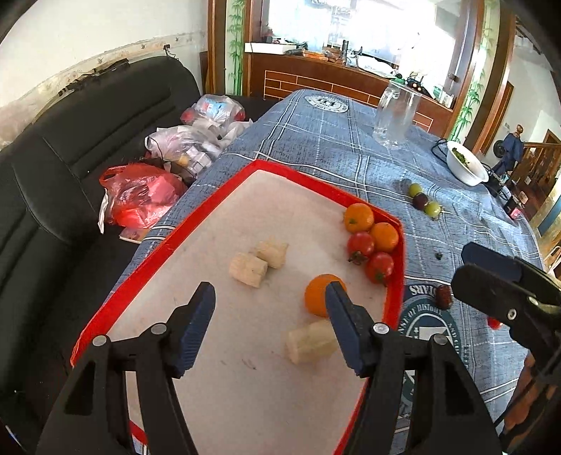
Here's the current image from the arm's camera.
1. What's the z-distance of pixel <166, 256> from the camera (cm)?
About 17 cm from the camera.
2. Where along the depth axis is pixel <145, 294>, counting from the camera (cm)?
That's 15 cm.
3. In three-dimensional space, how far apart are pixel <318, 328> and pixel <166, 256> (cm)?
Estimated: 14 cm.
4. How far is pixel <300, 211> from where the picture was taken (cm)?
I'd estimate 25 cm.
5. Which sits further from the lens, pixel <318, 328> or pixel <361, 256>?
My answer is pixel <361, 256>.
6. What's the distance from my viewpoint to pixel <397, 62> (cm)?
Depth: 86 cm.
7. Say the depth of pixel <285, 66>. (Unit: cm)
Looks like 95 cm.
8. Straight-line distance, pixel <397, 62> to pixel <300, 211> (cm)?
It's about 132 cm.
